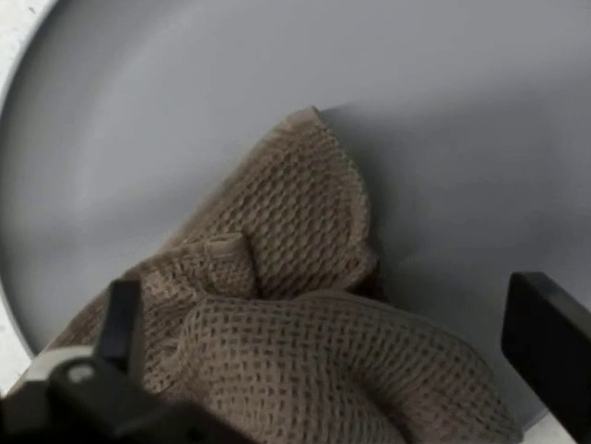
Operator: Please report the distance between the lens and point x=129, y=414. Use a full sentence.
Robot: Seen from the camera, point x=129, y=414 lies at a depth of 9.7 cm.
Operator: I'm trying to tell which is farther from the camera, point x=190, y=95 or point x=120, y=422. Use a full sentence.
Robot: Measured from the camera, the farther of point x=190, y=95 and point x=120, y=422 is point x=190, y=95.
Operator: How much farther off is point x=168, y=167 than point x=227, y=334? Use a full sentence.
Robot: The distance from the camera to point x=168, y=167 minus the distance to point x=227, y=334 comes out to 3.7 cm.
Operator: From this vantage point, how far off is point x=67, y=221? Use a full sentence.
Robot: The camera depth at point x=67, y=221 is 26.7 cm.
